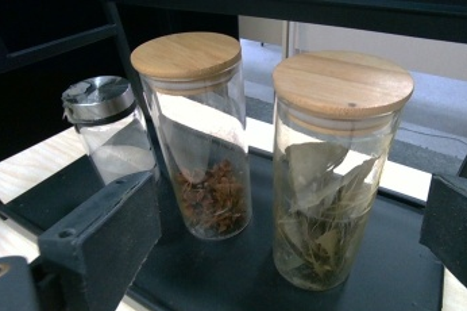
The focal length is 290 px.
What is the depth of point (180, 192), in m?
0.235
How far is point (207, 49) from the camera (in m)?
0.183
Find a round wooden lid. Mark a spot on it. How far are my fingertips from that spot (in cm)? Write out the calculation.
Where the fingertips would meet: at (284, 179), depth ≈ 11.2 cm
Round wooden lid: at (340, 84), depth ≈ 13.5 cm
Forward = object depth - fingertip depth = 13.5 - 11.2 = 2.3 cm
Right of the fingertips ≈ 2.8 cm
Down from the fingertips ≈ -4.2 cm
Straight-line distance = √(forward² + right² + down²) = √(2.3² + 2.8² + (-4.2)²) = 5.5 cm
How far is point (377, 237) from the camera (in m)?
0.258
